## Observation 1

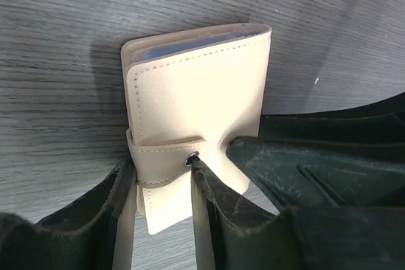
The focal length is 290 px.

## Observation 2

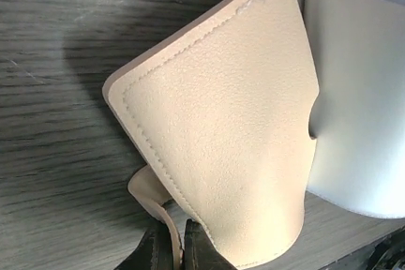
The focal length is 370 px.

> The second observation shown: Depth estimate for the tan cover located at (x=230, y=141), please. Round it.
11 cm from the camera.
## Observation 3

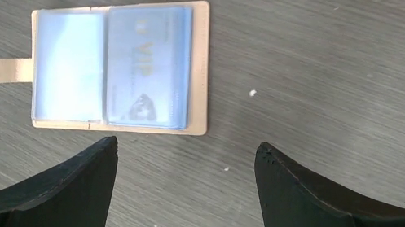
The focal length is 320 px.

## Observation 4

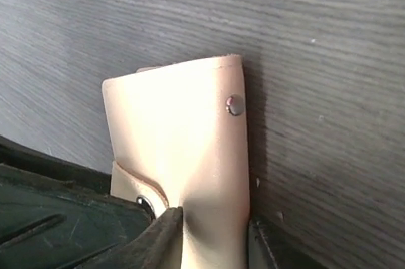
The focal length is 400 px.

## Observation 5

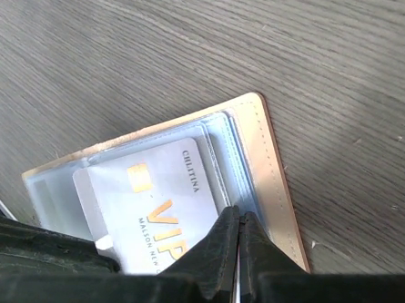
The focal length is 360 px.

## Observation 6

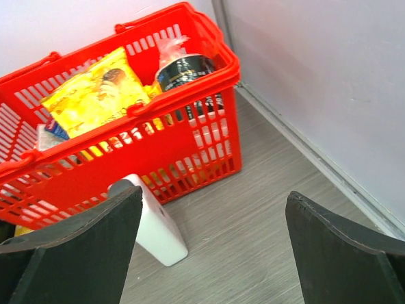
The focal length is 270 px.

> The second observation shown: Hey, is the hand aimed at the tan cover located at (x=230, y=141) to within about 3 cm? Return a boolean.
False
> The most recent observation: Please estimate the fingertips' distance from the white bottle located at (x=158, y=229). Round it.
It measures 24 cm.
